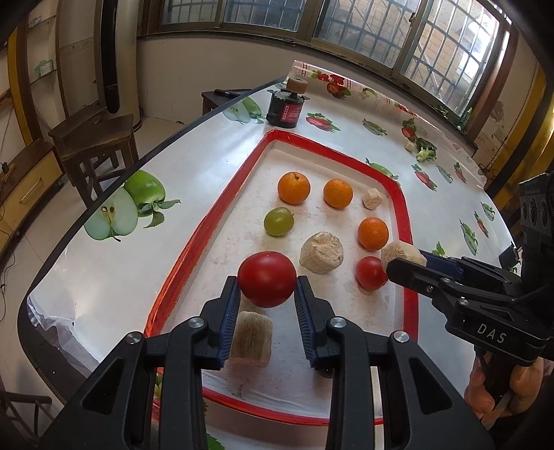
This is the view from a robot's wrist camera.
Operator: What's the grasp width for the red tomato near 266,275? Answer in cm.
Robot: approximately 3.1 centimetres
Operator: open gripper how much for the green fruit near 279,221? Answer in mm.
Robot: approximately 28 millimetres
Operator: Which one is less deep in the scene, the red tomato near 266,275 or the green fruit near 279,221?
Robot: the red tomato
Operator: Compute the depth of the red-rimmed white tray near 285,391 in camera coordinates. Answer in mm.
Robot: approximately 123 millimetres
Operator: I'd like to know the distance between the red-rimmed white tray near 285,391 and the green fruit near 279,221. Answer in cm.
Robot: approximately 14.4 centimetres
